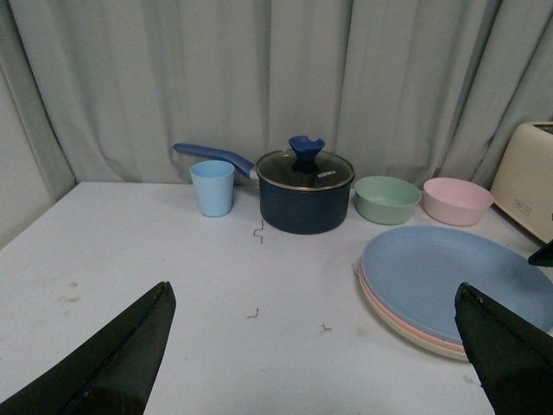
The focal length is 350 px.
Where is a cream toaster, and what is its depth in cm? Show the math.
Location: (531, 177)
Opposite edges: (521, 124), (521, 226)
Span in the image = 226 - 124 = 102 px
Actual span ≈ 18.1 cm
Depth = focal length · actual span / span in the image = 350 · 18.1 / 102 = 62.1 cm
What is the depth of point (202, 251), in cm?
53.6
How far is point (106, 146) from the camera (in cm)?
67.1
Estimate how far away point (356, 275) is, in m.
0.495
